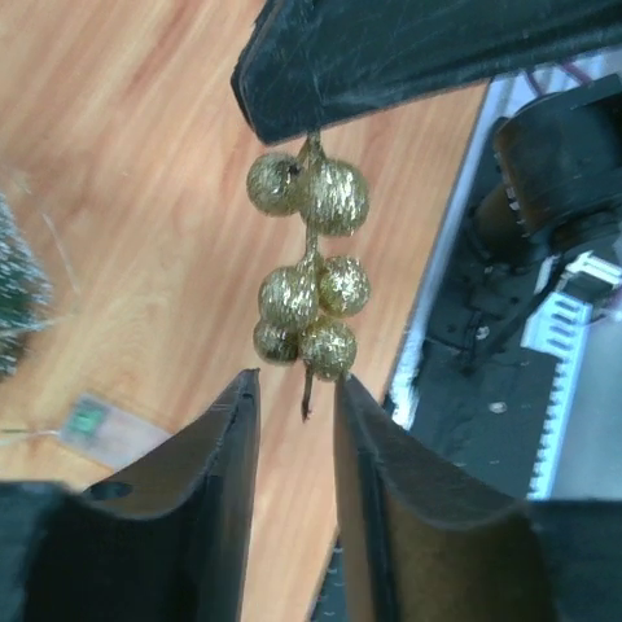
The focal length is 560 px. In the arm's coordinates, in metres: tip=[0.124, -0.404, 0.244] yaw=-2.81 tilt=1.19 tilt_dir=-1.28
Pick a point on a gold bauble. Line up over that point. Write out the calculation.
Gold bauble: pixel (325, 346)
Spot straight below the gripper: (295, 381)
Offset right in the image ≈ 0.003 m
Offset up in the image ≈ 0.002 m
Image right, in the arm's axes = (cos(yaw), sin(yaw)) = (cos(-2.81), sin(-2.81)) = (-0.946, -0.326)
Image up, in the arm's axes = (-sin(yaw), cos(yaw)) = (0.326, -0.946)
Move = offset right × image right + offset up × image up = 0.003 × (-0.946, -0.326) + 0.002 × (0.326, -0.946) = (-0.002, -0.003) m
New position = tip + move = (0.124, -0.404) + (-0.002, -0.003) = (0.122, -0.407) m
Distance to move = √((-0.002)² + (-0.003)²) = 0.004 m
Already lined up (within 0.02 m)? 0.004 < 0.02, so yes
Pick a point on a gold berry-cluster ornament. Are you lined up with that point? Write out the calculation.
Gold berry-cluster ornament: pixel (315, 292)
Spot straight below the gripper: (295, 381)
Offset right in the image ≈ 0.000 m
Offset up in the image ≈ 0.013 m
Image right, in the arm's axes = (cos(yaw), sin(yaw)) = (cos(-2.81), sin(-2.81)) = (-0.946, -0.326)
Image up, in the arm's axes = (-sin(yaw), cos(yaw)) = (0.326, -0.946)
Move = offset right × image right + offset up × image up = 0.000 × (-0.946, -0.326) + 0.013 × (0.326, -0.946) = (0.004, -0.012) m
New position = tip + move = (0.124, -0.404) + (0.004, -0.012) = (0.128, -0.416) m
Distance to move = √(0.004² + (-0.012)²) = 0.013 m
Lined up (within 0.02 m)? 0.013 < 0.02, so yes
